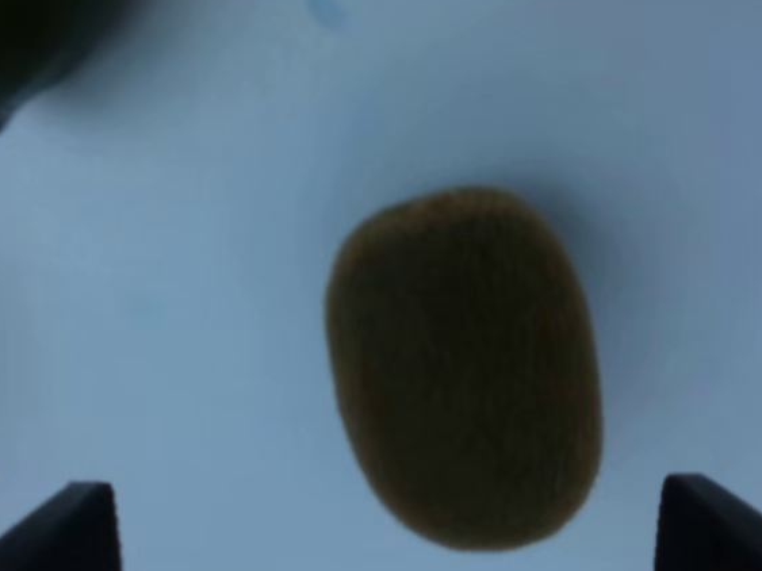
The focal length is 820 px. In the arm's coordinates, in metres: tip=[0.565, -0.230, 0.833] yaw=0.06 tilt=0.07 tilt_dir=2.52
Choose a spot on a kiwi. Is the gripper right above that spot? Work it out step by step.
Kiwi: pixel (466, 368)
Where the gripper would land: (385, 367)
Error right in the picture ~ 0.017 m
Error up in the picture ~ 0.001 m
Picture right, in the arm's axes = (cos(yaw), sin(yaw)) = (cos(0.06), sin(0.06)) = (0.998, 0.060)
Picture up, in the arm's axes = (-sin(yaw), cos(yaw)) = (-0.060, 0.998)
Move = error right * picture right + error up * picture up = 0.017 * (0.998, 0.060) + 0.001 * (-0.060, 0.998) = (0.017, 0.002) m
New position = tip + move = (0.565, -0.230) + (0.017, 0.002) = (0.582, -0.228) m
Distance to move = sqrt(0.017**2 + 0.002**2) = 0.017 m
Lined up (within 0.02 m)? 0.017 < 0.02, so yes
